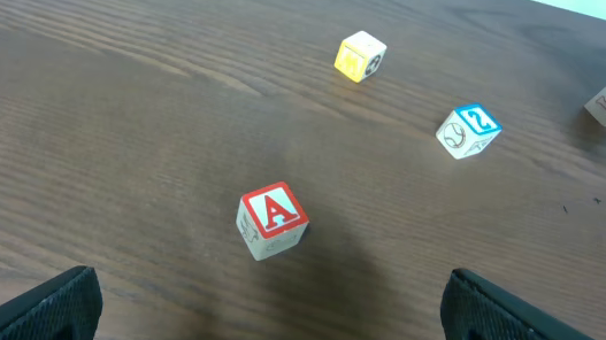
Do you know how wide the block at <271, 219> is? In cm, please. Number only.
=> 3.8
